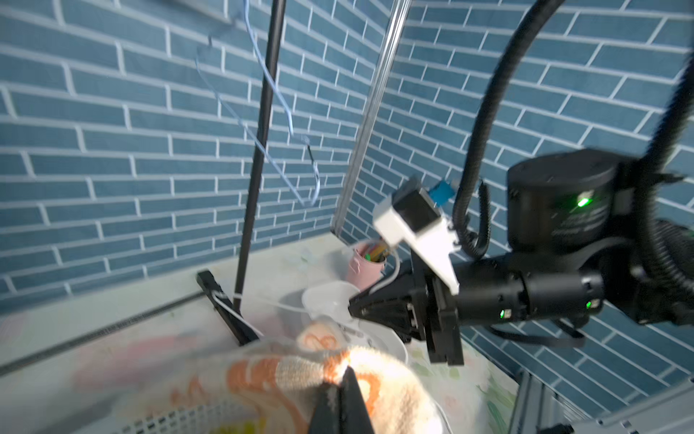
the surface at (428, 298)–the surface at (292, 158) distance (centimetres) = 60.2
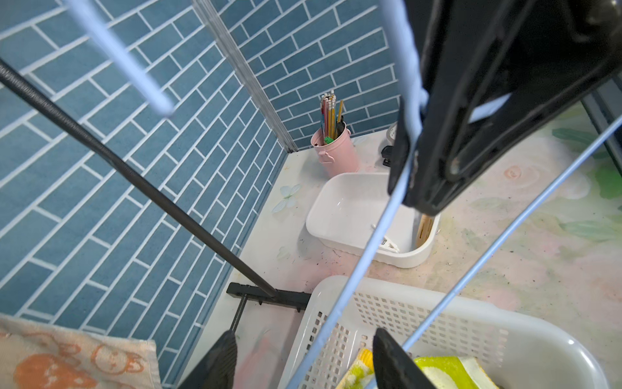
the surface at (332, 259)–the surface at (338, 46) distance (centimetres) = 50.7
